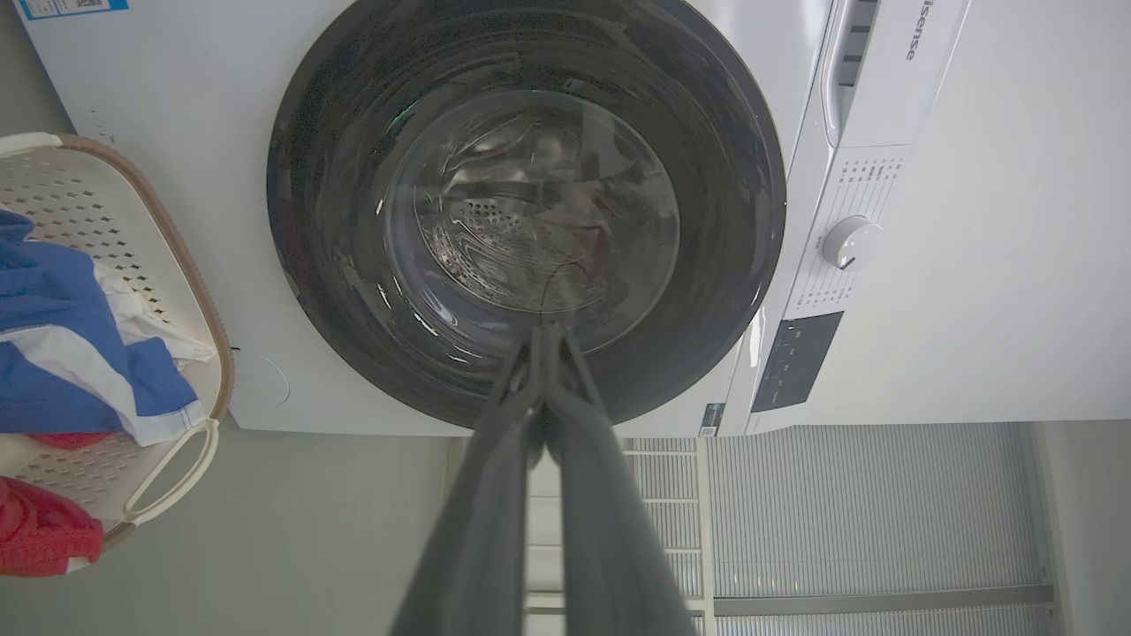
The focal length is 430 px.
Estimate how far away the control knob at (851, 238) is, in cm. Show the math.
True size ~ 5.6 cm
Endpoints: (833, 264), (867, 218)
Apparent size = sqrt((867 - 833)**2 + (264 - 218)**2) = 57 px
Depth = focal length * true size / apparent size = 430 * 5.6 / 57 = 42.2 cm
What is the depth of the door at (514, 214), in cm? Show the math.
True size ~ 48.9 cm
Endpoints: (268, 214), (785, 214)
Apparent size = 785 - 268 = 517 px
Depth = focal length * true size / apparent size = 430 * 48.9 / 517 = 40.7 cm
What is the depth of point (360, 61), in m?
0.341
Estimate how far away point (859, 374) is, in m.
0.602
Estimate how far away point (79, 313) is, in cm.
34.7
